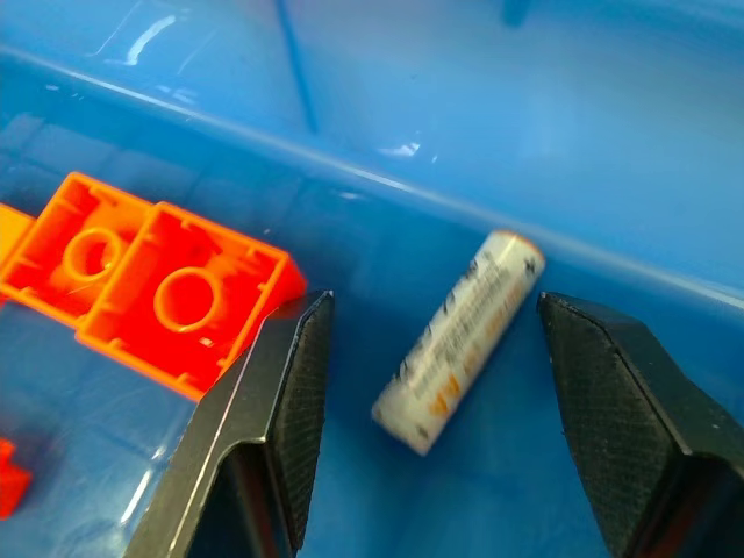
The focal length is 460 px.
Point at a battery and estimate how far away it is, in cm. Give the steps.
Location: (459, 340)
Edge pixels: (395, 436), (527, 239)
Size in the image = √((527 - 395)² + (436 - 239)²) = 237 px
Actual size ≈ 5.0 cm
Distance = focal length × actual size / size in the image = 460 × 5.0 / 237 = 9.7 cm
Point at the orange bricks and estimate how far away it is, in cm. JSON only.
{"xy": [152, 280], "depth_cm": 10.3}
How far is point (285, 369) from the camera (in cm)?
6.8
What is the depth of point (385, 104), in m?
0.093
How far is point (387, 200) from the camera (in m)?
0.114
